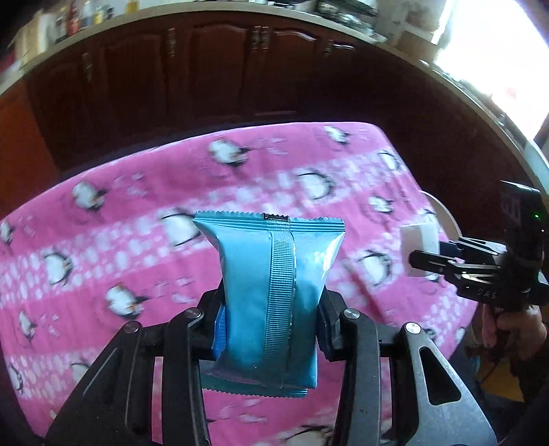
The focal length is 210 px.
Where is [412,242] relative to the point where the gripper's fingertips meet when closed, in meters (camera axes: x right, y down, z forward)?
(0.143, -0.017, 0.050)

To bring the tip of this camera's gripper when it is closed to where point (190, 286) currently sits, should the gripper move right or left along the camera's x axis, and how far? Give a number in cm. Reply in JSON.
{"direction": "left", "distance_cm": 8.5}

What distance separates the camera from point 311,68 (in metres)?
0.993

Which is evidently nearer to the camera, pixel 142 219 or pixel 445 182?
pixel 142 219

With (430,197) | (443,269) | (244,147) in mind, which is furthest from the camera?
(430,197)

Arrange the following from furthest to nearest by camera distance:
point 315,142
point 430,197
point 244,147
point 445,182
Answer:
point 445,182 > point 430,197 > point 315,142 > point 244,147

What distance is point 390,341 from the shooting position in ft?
0.207

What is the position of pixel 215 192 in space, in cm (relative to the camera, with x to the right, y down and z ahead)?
(-7.1, -4.0, 25.9)

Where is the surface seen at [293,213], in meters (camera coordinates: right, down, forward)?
(0.028, -0.014, 0.277)

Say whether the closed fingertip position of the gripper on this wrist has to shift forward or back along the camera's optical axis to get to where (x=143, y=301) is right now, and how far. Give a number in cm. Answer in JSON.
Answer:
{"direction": "forward", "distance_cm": 5.1}

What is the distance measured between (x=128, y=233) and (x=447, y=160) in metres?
1.365

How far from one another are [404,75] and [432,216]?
114.4 cm

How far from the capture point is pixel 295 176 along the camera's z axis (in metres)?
0.295

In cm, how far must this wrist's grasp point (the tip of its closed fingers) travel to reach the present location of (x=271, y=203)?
15.8

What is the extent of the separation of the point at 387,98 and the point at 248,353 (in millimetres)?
1518

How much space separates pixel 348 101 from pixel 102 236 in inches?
66.15

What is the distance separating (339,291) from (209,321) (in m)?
0.190

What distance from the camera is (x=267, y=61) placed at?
0.871m

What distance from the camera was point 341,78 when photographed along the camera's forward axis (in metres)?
1.123

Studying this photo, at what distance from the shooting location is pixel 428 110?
83.1 centimetres

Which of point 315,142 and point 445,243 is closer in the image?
point 445,243

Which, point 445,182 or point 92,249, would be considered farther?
point 445,182

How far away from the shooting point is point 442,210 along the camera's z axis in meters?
0.513

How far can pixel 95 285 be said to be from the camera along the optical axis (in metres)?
0.173

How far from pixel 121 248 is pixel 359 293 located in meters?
0.289

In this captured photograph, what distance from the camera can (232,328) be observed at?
0.083 meters

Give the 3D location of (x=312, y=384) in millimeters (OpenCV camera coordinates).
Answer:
(19, 76, 78)
